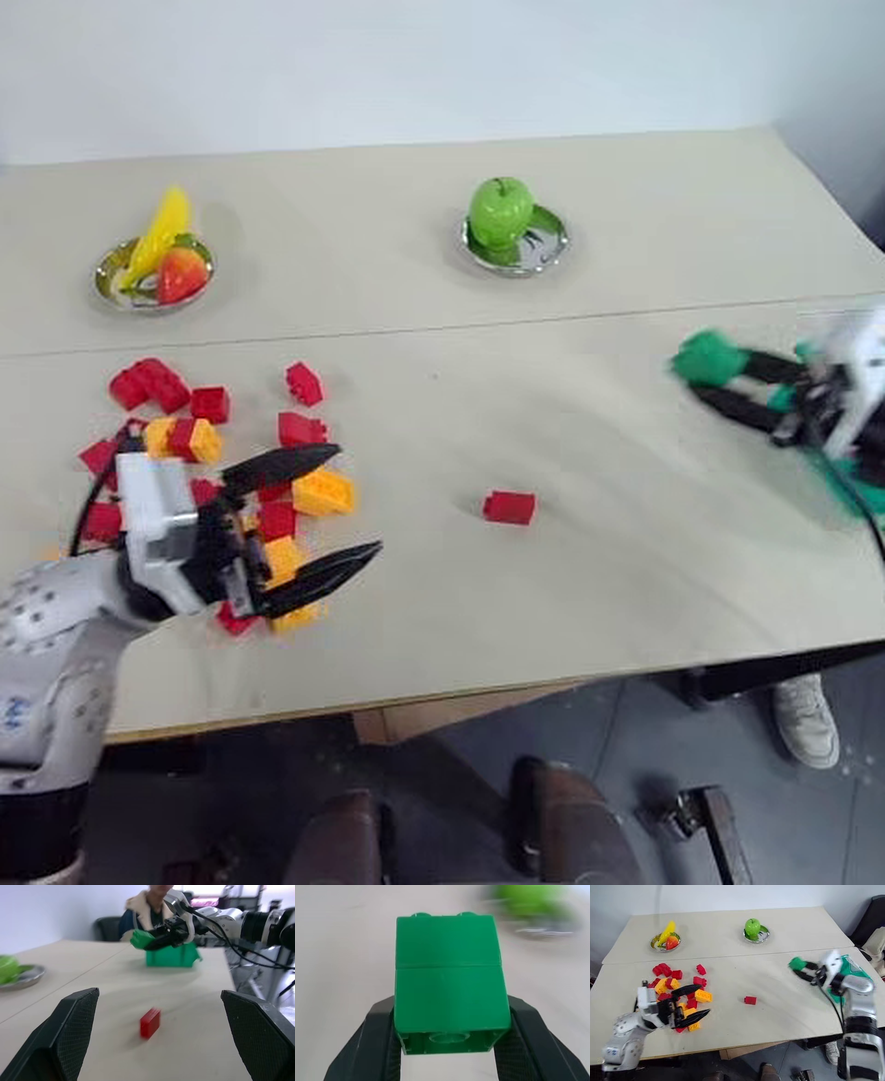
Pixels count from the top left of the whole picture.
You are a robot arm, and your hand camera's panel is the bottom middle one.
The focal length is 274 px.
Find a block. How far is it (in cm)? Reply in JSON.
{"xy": [449, 983], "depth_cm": 7.7}
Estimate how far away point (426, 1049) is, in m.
0.089
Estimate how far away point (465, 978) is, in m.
0.078
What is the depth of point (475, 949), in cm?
8.3
